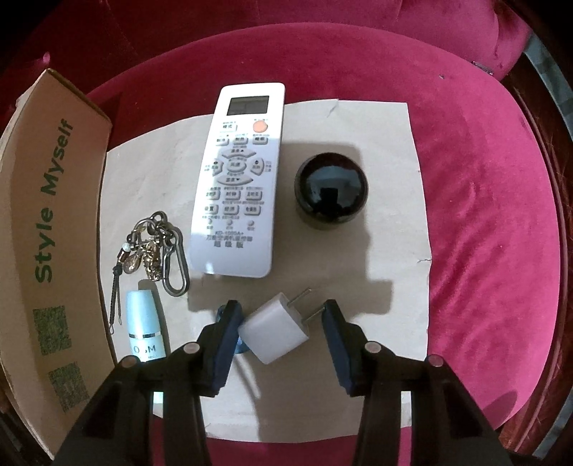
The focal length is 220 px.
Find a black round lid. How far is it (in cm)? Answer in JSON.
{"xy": [331, 190], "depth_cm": 9.6}
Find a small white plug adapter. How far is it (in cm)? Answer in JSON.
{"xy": [274, 331], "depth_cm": 10.0}
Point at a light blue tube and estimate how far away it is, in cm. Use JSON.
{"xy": [145, 326], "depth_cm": 12.0}
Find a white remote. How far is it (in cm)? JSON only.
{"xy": [240, 179], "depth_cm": 11.6}
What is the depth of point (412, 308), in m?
0.124
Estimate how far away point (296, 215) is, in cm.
13.1
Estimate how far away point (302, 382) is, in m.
0.124
